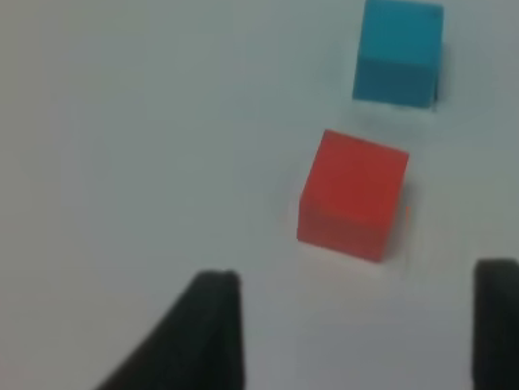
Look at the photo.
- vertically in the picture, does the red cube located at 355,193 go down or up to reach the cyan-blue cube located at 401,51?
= up
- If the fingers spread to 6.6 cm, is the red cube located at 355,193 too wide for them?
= Nope
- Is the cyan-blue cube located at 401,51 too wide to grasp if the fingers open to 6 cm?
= Nope
